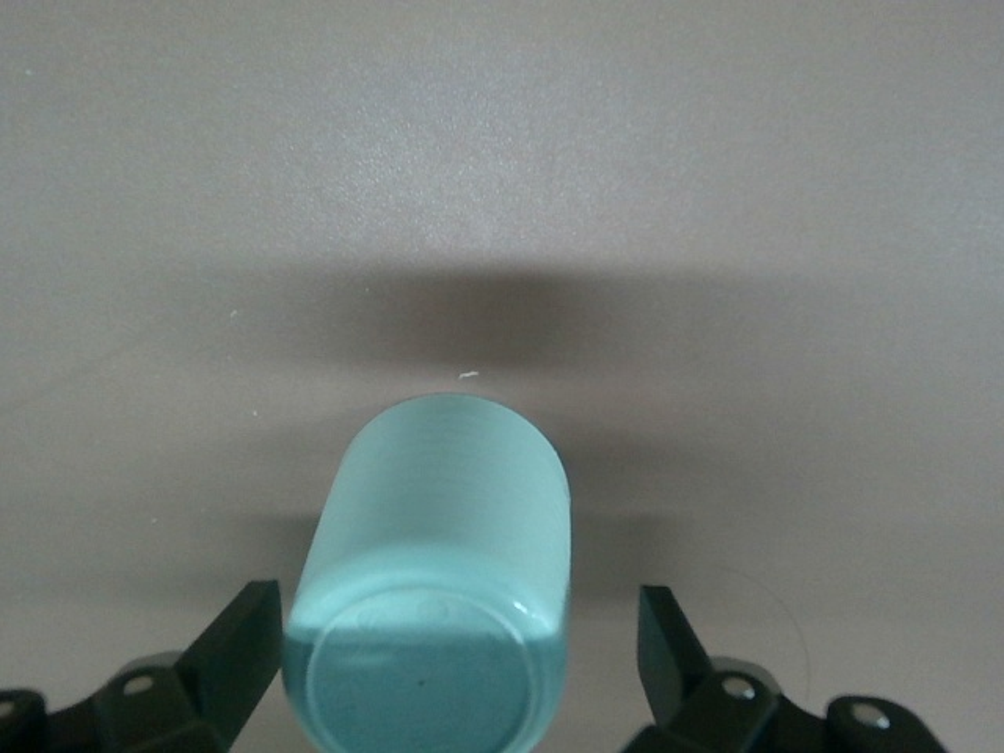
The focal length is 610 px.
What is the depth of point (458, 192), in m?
0.178
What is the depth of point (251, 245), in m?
0.180
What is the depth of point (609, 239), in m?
0.181
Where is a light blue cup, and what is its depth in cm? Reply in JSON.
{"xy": [427, 643], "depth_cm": 11.8}
